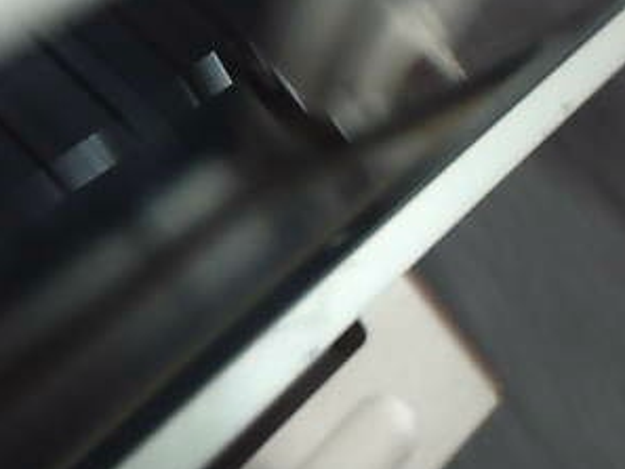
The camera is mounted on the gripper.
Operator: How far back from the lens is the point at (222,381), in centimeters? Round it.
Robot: 9 centimeters
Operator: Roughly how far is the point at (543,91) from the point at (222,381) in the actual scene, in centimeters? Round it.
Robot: 5 centimeters
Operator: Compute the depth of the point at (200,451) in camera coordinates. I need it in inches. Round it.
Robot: 3 inches
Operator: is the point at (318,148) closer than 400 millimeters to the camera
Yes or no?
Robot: Yes
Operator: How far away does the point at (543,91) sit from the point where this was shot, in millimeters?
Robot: 113 millimeters
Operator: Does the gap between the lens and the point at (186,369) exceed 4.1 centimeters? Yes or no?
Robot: Yes
